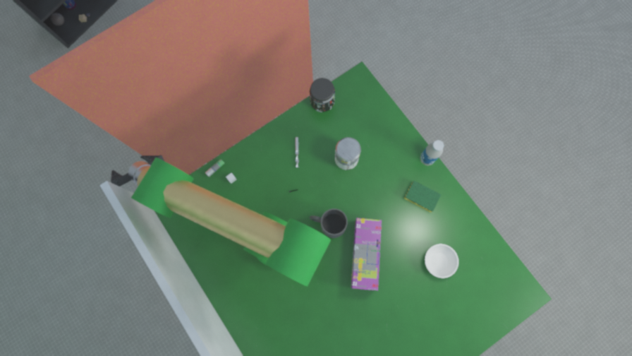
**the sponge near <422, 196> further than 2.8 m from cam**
no

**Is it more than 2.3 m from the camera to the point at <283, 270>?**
no

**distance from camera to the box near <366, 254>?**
around 1.25 m

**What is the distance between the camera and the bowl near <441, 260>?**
around 1.30 m

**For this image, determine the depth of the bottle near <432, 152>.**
around 1.27 m

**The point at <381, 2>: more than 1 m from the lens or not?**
yes

